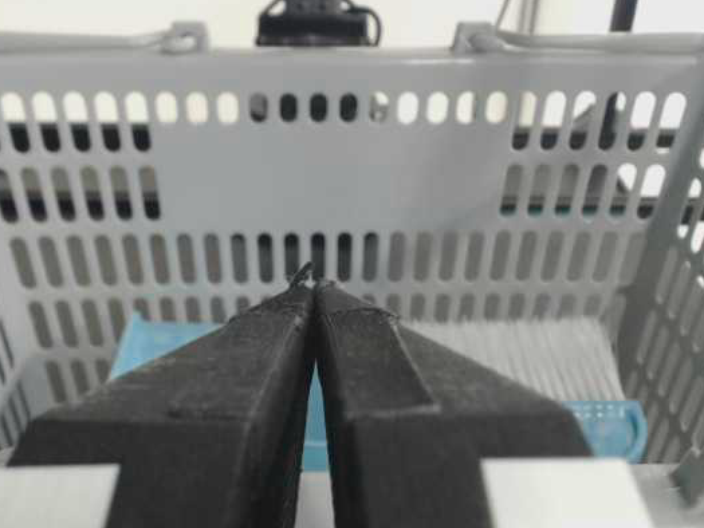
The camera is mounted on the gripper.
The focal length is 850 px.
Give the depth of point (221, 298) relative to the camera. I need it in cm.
54.4 centimeters.

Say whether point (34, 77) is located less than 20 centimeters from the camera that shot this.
No.

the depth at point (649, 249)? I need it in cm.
53.9 centimeters.

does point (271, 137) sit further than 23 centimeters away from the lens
Yes.

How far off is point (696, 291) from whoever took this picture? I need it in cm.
48.7 centimeters.

